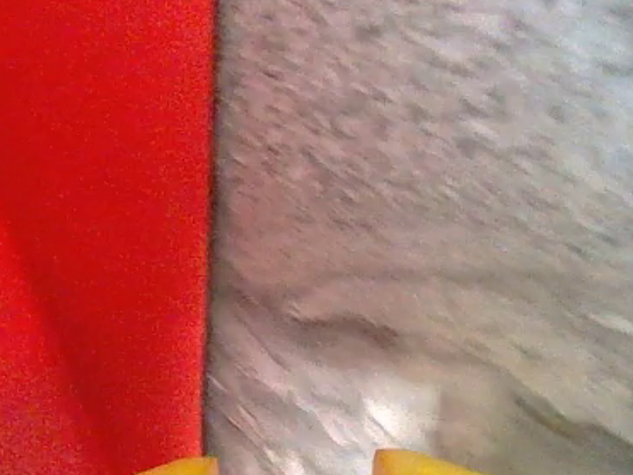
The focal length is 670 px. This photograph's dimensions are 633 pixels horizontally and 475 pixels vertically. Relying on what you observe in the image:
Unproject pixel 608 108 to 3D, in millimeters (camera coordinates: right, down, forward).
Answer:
(30, -13, 70)

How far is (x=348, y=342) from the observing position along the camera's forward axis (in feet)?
0.340

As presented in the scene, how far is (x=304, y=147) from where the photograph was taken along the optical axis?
0.098 m

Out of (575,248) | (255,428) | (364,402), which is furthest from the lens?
(255,428)

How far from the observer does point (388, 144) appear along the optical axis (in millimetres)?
89

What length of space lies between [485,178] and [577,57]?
0.017 m

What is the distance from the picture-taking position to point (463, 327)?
0.089m

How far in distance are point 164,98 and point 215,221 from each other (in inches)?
0.91

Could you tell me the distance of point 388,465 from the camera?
85mm

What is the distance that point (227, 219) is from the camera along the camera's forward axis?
114 millimetres

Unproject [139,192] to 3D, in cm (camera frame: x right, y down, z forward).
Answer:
(-3.0, -0.8, 11.2)

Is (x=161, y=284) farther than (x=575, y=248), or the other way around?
(x=161, y=284)

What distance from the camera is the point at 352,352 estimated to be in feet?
0.340

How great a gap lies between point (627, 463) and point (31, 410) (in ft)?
0.284

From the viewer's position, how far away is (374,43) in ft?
0.282

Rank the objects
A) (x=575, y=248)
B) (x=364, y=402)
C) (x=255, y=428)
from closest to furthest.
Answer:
(x=575, y=248) < (x=364, y=402) < (x=255, y=428)

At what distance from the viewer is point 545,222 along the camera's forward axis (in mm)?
78

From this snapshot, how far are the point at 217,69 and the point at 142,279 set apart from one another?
39 mm

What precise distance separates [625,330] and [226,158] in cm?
6.5

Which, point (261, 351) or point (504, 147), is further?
point (261, 351)

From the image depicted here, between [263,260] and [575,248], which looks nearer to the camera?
[575,248]

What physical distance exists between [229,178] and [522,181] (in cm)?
5.1

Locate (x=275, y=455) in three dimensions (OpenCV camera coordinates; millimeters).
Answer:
(-8, 40, 124)
